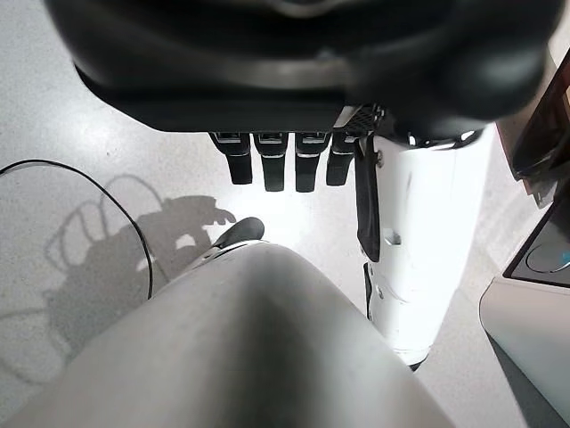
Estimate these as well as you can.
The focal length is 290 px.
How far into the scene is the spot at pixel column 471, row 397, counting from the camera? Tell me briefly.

It's roughly 642 mm from the lens.

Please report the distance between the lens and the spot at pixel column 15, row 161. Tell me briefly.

I'd estimate 510 mm.

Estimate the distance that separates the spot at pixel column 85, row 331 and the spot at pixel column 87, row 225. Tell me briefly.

Straight line: 191 mm.

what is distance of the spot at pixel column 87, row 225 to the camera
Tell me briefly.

Roughly 527 mm.

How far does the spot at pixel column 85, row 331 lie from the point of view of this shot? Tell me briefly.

Looks like 522 mm.

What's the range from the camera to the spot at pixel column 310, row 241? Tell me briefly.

Its depth is about 600 mm.

